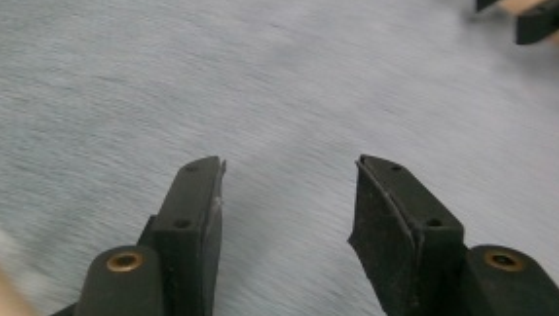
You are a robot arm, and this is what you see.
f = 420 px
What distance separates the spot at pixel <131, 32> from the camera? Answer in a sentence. From the lens, the spot at pixel <131, 32> is about 196 millimeters away.
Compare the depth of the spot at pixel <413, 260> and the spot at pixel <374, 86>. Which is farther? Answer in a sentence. Looking at the spot at pixel <413, 260> and the spot at pixel <374, 86>, the one further back is the spot at pixel <374, 86>.
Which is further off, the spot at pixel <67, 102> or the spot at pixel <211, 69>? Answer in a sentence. Of the spot at pixel <67, 102> and the spot at pixel <211, 69>, the one with the larger depth is the spot at pixel <211, 69>.
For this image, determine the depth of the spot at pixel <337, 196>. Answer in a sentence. Relative to the camera, the spot at pixel <337, 196> sits at a depth of 187 millimeters.
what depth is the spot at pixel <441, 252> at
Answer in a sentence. The spot at pixel <441, 252> has a depth from the camera of 74 millimeters.
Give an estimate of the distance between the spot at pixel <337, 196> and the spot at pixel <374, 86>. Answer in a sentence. The real-world distance between the spot at pixel <337, 196> and the spot at pixel <374, 86> is approximately 79 millimeters.
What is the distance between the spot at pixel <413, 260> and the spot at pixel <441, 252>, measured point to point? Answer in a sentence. distance from the spot at pixel <413, 260> to the spot at pixel <441, 252> is roughly 5 millimeters
